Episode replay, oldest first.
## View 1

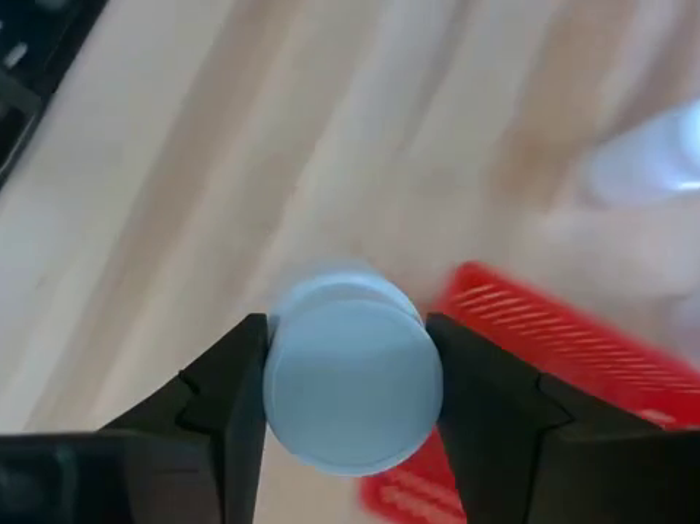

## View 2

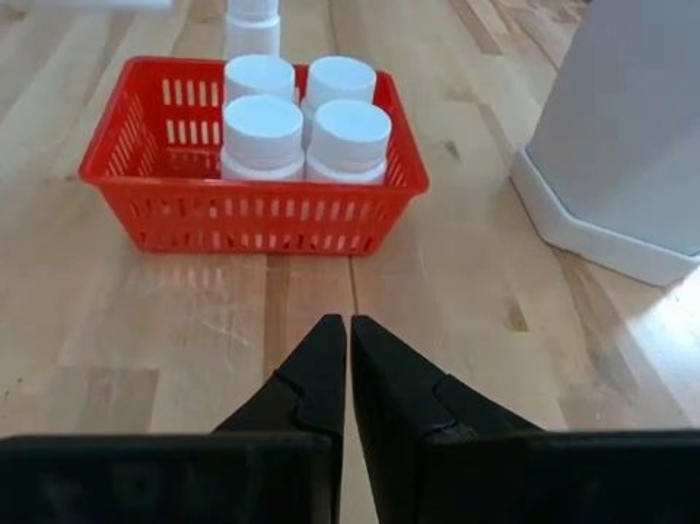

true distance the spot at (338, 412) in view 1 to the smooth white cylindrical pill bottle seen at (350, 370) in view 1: 1 cm
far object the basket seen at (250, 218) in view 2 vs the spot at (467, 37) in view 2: The spot at (467, 37) in view 2
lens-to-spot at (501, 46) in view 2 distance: 48 cm
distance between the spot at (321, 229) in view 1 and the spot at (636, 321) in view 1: 18 cm
